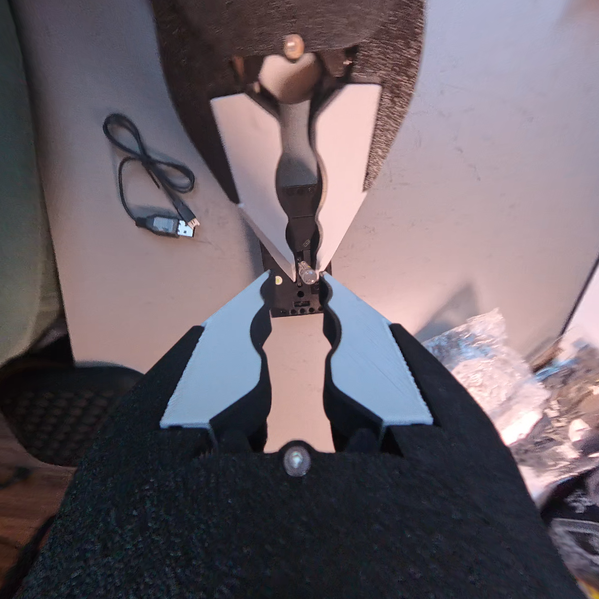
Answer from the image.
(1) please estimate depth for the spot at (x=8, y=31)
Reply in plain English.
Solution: It's roughly 16.1 cm from the lens.
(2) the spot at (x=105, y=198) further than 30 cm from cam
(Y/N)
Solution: N
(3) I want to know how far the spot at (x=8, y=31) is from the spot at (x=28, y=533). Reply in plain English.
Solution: 248.2 cm or so.
